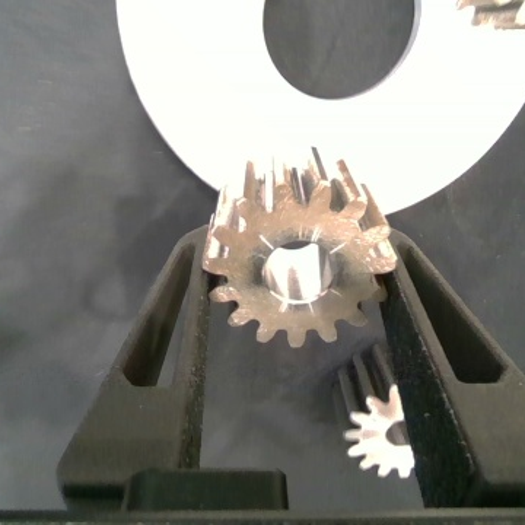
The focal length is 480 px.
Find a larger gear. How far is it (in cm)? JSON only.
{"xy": [288, 289], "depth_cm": 10.4}
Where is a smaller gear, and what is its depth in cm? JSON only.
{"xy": [378, 435], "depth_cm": 18.6}
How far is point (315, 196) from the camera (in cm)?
9.1
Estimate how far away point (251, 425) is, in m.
0.22
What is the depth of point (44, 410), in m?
0.22
